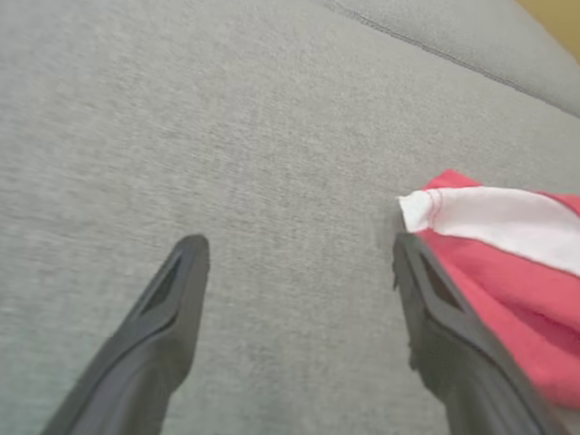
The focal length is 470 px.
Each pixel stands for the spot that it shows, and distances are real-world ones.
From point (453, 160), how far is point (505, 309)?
0.311ft

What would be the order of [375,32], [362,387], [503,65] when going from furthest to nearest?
[503,65] > [375,32] > [362,387]

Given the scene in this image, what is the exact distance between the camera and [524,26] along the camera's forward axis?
2.565ft

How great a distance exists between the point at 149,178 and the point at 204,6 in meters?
0.15

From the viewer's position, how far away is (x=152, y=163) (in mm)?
163

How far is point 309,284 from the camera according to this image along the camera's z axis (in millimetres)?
156

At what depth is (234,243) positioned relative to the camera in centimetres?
15.4

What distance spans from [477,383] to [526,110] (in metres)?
0.35

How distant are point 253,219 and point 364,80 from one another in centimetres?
14.7

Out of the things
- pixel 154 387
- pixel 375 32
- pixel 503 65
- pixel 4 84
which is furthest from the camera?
pixel 503 65

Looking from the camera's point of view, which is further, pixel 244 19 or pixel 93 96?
pixel 244 19

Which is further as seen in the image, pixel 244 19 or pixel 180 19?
pixel 244 19

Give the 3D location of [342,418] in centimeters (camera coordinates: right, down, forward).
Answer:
(1.5, 5.6, 13.2)

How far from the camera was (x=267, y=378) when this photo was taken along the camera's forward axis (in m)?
0.13

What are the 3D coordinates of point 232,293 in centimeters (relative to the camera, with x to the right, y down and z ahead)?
(-1.7, 2.3, 14.2)

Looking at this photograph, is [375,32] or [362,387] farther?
[375,32]

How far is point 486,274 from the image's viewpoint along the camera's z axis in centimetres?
18.3

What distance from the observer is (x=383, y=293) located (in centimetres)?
16.5

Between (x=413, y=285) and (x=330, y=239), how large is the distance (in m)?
0.08

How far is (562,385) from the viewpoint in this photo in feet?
0.53

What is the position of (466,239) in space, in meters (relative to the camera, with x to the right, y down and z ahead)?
(0.072, 0.009, 0.192)

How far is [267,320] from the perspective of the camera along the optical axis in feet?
0.46

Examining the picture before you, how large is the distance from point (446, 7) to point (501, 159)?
0.47 metres
